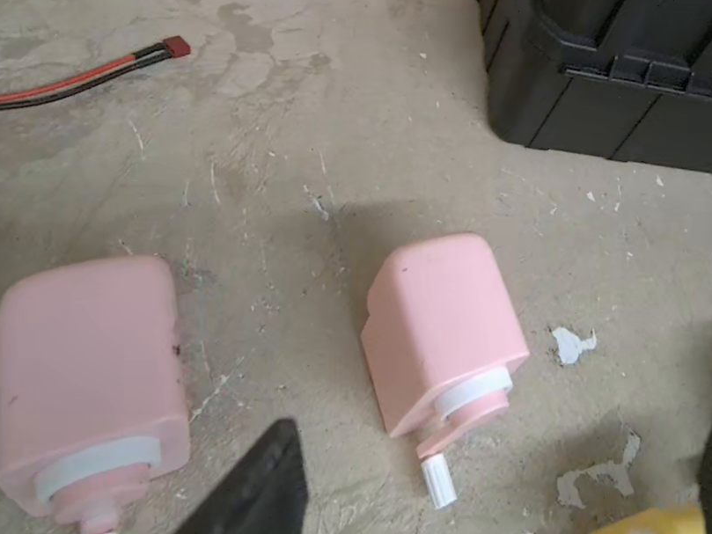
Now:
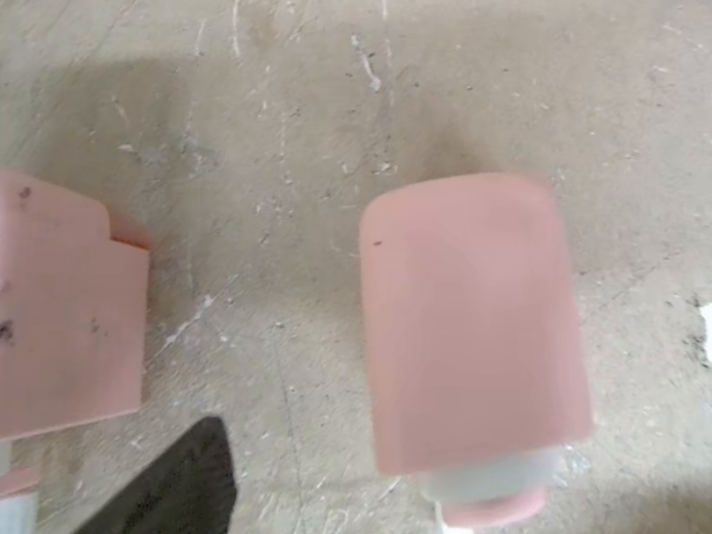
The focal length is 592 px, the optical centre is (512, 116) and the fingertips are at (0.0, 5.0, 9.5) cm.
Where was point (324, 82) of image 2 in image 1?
[288, 217]
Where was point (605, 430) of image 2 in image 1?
[512, 415]
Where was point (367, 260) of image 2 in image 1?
[402, 282]
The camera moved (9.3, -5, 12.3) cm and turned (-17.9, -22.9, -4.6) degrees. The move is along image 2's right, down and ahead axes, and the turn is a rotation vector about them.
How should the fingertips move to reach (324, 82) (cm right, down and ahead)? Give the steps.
Same point in image 1: (288, 217)
Lens distortion: small
Without the rotation = (288, 217) rotated by (17.9, 22.9, 4.6) degrees = (537, 20)
Disparity in x = 537 - 324 = 213 px
Pixels from centre = 537 - 512 = 25 px
Depth = (focal length * move right - pixels from centre * move ahead) / disparity = (592 * 9.3 - 25 * 12.3) / 213 = (5505.6 - 307.5) / 213 = 5198.1 / 213 = 24.4 cm
Right of the camera = (x - centre x) * depth / focal length = (324 - 512) * 24.4 / 592 = -7.7 cm
Down from the camera = (y - centre y) * depth / focal length = (82 - 116) * 24.4 / 592 = -1.4 cm
Offset = (right, down, depth) - fingertips = (-7.7, -1.4, 24.4) - (0.0, 5.0, 9.5) = (-7.7, -6.4, 14.9) cm
Is that point where the fingertips would close? no
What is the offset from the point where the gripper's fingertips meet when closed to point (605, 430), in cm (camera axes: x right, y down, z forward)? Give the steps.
Same point in image 1: (512, 415)
Lens distortion: small
Without the rotation = (512, 415) rotated by (17.9, 22.9, 4.6) degrees = (734, 228)
Disparity in y = 228 - 430 = -202 px
Pixels from centre = 228 - 116 = 112 px
Depth = (focal length * move down - pixels from centre * move ahead) / disparity = (592 * (-5) - 112 * 12.3) / (-202) = (-2960 - 1377.6) / (-202) = -4337.6 / (-202) = 21.5 cm
Right of the camera ≈ 3.4 cm
Down from the camera ≈ 10.7 cm
Offset = (right, down, depth) - fingertips = (3.4, 10.7, 21.5) - (0.0, 5.0, 9.5) = (3.4, 5.7, 12.0) cm
Is that point where the fingertips would close? no
